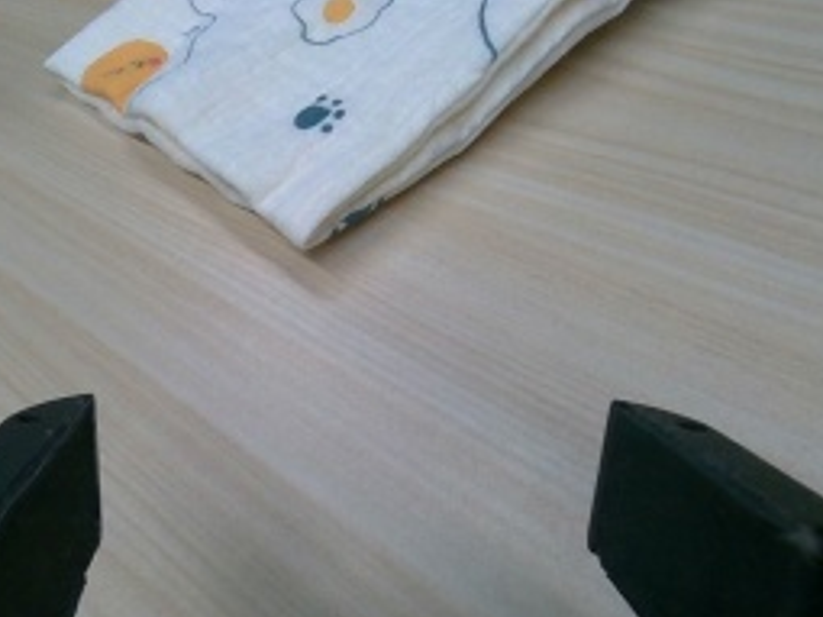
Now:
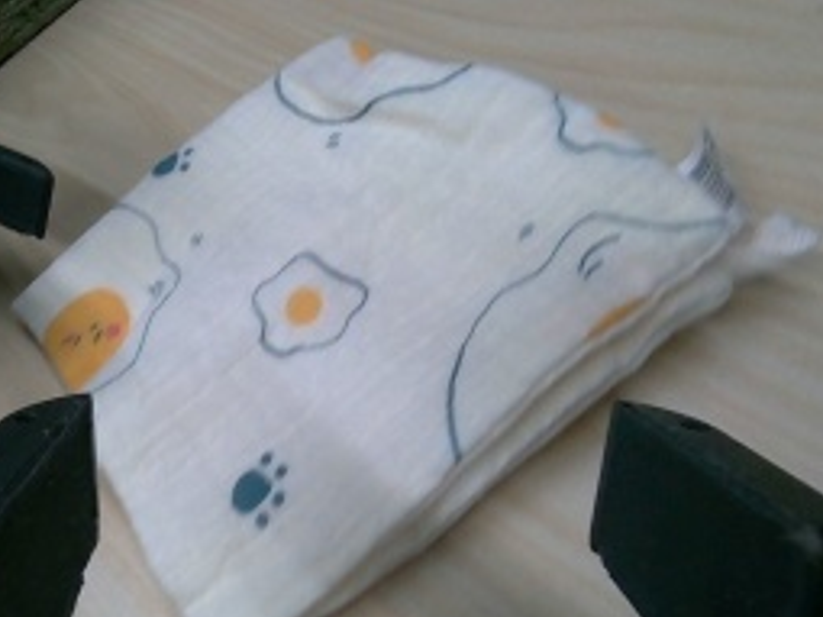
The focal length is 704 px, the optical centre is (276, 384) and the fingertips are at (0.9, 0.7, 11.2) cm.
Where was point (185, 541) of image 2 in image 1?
[256, 150]
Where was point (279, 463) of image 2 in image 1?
[333, 98]
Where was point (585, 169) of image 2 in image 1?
out of view
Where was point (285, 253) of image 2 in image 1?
out of view
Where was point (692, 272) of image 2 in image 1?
out of view
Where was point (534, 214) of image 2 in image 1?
out of view
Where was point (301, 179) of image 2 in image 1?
out of view
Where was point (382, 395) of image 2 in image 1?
[419, 39]
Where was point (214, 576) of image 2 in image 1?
[288, 168]
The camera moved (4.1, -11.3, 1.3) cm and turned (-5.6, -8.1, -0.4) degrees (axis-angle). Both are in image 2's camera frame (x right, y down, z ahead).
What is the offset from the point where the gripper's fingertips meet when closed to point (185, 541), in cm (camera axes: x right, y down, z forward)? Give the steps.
In image 1: (256, 150)
Lens distortion: small
Corrected for the turn = (256, 150) rotated by (5.6, 8.1, 0.4) degrees = (359, 69)
Disparity in y = 69 − 541 = -472 px
Pixels from centre = 69 − 384 = -315 px
Depth = (focal length × move down − pixels from centre × move ahead) ÷ disparity = (704 × (-11.3) − (-315) × 1.3) ÷ (-472) = (-7955.2 − (-409.5)) ÷ (-472) = -7545.7 ÷ (-472) = 16.0 cm
Right of the camera = (x − centre x) × depth ÷ focal length = (185 − 276) × 16.0 ÷ 704 = -2.1 cm
Down from the camera = (y − centre y) × depth ÷ focal length = (541 − 384) × 16.0 ÷ 704 = 3.6 cm
Offset = (right, down, depth) − fingertips = (-2.1, 3.6, 16.0) − (0.9, 0.7, 11.2) = (-3.0, 2.9, 4.8) cm
If I closed now, would that point be between the fingertips? no
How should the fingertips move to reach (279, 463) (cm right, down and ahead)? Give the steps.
In image 1: (333, 98)
Lens distortion: small
Corrected for the turn = (333, 98) rotated by (5.6, 8.1, 0.4) degrees = (443, 7)
Disparity in y = 7 − 463 = -456 px
Pixels from centre = 7 − 384 = -377 px
Depth = (focal length × move down − pixels from centre × move ahead) ÷ disparity = (704 × (-11.3) − (-377) × 1.3) ÷ (-456) = (-7955.2 − (-490.1)) ÷ (-456) = -7465.1 ÷ (-456) = 16.4 cm
Right of the camera = (x − centre x) × depth ÷ focal length = (279 − 276) × 16.4 ÷ 704 = 0.1 cm
Down from the camera = (y − centre y) × depth ÷ focal length = (463 − 384) × 16.4 ÷ 704 = 1.8 cm
Offset = (right, down, depth) − fingertips = (0.1, 1.8, 16.4) − (0.9, 0.7, 11.2) = (-0.8, 1.1, 5.2) cm
If I closed now, would that point be between the fingertips? no
